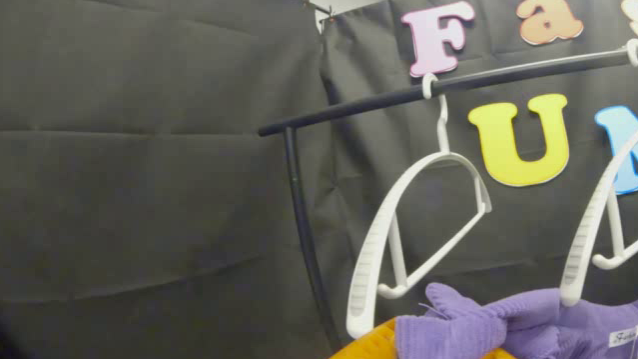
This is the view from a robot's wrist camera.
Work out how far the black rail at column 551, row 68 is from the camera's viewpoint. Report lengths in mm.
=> Somewhere near 238 mm.
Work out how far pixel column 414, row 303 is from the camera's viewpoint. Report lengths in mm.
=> Somewhere near 893 mm.
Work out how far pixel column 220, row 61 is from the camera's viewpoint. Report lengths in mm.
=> Somewhere near 927 mm.
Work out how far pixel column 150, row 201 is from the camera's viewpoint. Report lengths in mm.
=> Somewhere near 698 mm.
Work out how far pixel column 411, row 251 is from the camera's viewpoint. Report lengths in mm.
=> Somewhere near 935 mm.
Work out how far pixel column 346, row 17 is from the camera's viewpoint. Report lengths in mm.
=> Somewhere near 1225 mm.
